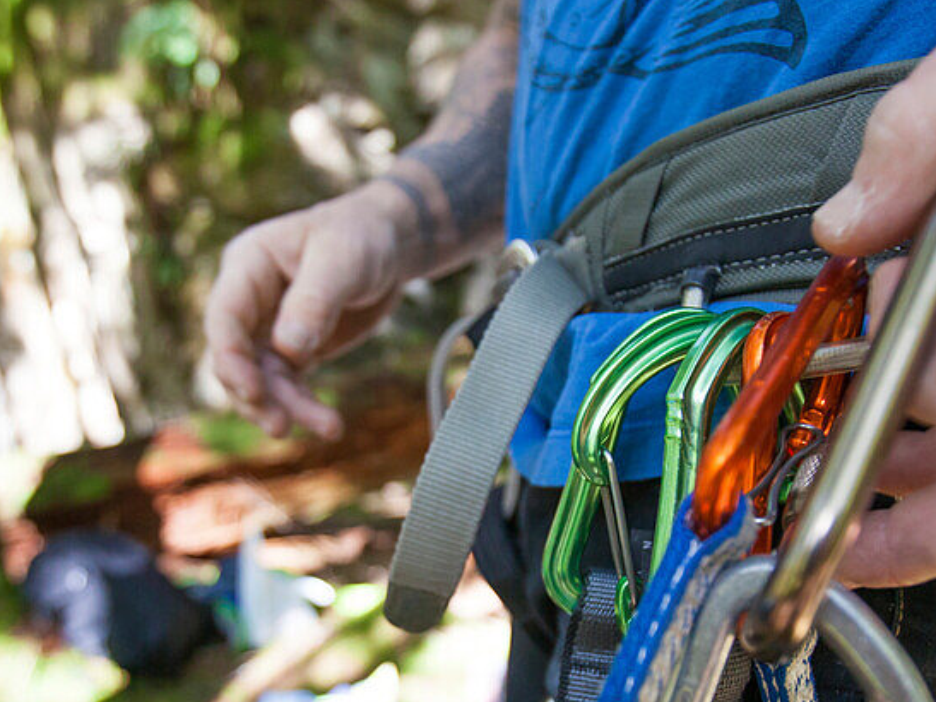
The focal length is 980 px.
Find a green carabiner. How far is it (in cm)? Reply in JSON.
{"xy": [598, 444], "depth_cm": 28.3}
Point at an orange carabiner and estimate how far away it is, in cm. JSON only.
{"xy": [769, 392], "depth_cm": 22.8}
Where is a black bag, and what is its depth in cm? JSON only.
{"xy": [115, 601], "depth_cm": 159.2}
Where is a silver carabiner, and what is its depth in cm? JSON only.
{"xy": [870, 418], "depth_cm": 18.7}
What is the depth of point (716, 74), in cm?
31.4
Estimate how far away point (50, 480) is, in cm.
200.3
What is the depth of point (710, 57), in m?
0.314
